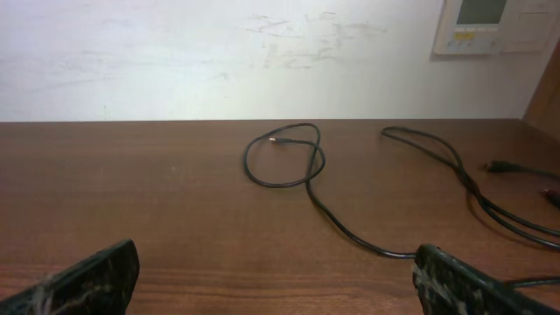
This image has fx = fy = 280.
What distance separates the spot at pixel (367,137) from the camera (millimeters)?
About 550 millimeters.
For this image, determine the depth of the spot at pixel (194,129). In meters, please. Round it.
Around 0.59 meters.
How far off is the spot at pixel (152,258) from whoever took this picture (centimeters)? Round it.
30 centimeters or so.
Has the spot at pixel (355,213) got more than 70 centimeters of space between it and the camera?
No
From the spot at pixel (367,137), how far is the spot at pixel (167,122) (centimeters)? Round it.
Straight line: 42 centimeters.
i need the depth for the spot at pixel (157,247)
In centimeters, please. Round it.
Approximately 32 centimeters.
